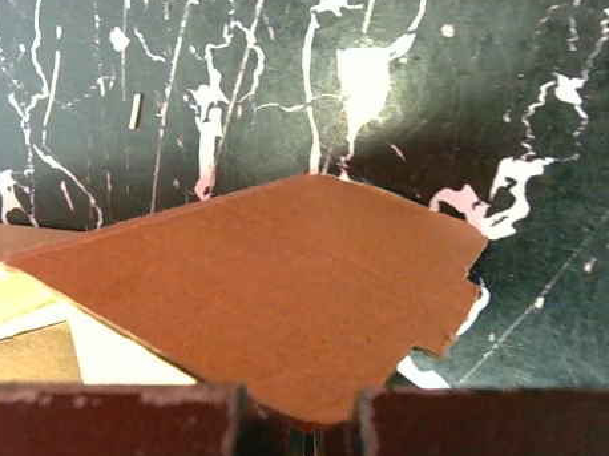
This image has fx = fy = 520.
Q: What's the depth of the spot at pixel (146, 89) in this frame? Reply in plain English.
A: Estimated at 15.9 cm.
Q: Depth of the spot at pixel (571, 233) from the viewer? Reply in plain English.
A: Roughly 11.4 cm.
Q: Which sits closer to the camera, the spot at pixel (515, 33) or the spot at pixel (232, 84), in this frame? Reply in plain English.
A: The spot at pixel (515, 33) is the nearer one.
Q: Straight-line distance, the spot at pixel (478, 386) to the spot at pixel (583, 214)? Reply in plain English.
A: 5.4 cm
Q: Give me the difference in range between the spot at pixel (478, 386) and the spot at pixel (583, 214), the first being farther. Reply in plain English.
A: The spot at pixel (478, 386) sits 2.5 cm further back.
